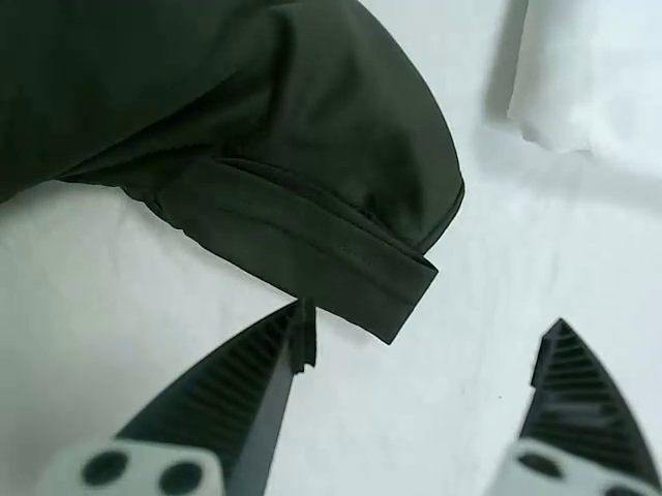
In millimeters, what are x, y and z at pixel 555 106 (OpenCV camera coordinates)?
(83, -55, 183)

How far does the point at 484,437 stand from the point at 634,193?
137 mm

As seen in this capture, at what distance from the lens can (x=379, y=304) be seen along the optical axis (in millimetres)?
213

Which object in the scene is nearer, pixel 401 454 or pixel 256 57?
pixel 256 57

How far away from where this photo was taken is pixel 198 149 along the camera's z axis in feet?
0.665

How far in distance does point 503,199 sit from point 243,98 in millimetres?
125

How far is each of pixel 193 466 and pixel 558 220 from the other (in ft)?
0.643

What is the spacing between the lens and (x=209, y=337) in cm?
22.7

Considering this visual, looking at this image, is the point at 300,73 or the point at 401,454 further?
the point at 401,454

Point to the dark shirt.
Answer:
[383, 280]

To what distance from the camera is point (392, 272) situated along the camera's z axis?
209 mm

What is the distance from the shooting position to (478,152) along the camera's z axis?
0.700 feet

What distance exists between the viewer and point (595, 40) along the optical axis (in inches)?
7.19

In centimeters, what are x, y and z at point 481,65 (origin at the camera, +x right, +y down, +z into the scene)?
(6.2, -8.1, 20.8)

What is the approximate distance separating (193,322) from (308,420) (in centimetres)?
7.5

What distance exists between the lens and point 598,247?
21.9 centimetres

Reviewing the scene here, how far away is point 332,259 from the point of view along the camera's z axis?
0.209m
